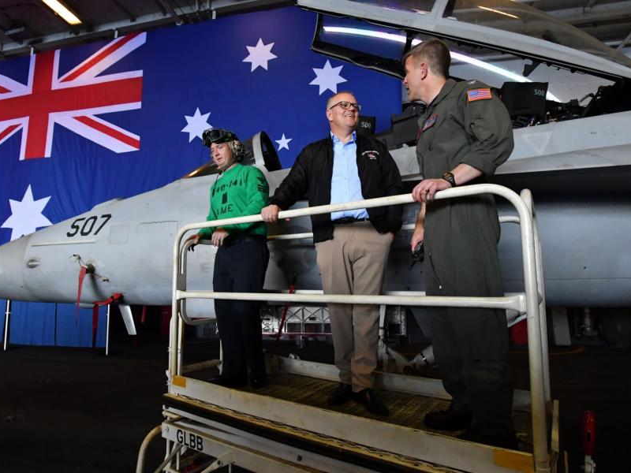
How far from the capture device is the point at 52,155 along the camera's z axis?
8.10 meters

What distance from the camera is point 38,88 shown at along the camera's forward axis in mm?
8587

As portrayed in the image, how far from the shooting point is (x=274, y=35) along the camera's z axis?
7384 millimetres

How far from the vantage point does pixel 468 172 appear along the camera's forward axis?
58.2 inches

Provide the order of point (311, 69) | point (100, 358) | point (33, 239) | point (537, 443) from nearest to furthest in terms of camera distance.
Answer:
1. point (537, 443)
2. point (33, 239)
3. point (100, 358)
4. point (311, 69)

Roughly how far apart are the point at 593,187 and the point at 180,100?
7.28 meters

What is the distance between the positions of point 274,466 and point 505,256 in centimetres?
212

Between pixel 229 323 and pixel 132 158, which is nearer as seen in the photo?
pixel 229 323

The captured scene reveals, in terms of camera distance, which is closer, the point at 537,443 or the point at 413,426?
the point at 537,443

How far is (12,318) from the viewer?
7479 millimetres

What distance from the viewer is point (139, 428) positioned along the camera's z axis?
9.42ft

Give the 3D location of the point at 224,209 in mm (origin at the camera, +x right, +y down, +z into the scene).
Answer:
(-607, -180, 2473)

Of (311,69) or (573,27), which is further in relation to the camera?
(311,69)

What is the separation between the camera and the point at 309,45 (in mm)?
7201

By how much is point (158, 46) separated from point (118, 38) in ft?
4.06

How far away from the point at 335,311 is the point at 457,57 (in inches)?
129

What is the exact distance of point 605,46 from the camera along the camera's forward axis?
292 cm

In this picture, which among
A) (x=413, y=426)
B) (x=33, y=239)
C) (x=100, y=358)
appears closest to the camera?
(x=413, y=426)

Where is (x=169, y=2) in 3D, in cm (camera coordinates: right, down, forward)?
(-328, -523, 827)

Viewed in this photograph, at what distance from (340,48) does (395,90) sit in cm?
285

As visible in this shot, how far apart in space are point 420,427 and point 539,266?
889 millimetres

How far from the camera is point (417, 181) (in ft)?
9.36

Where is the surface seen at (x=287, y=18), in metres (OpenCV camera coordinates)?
(-0.56, -4.27, 7.38)
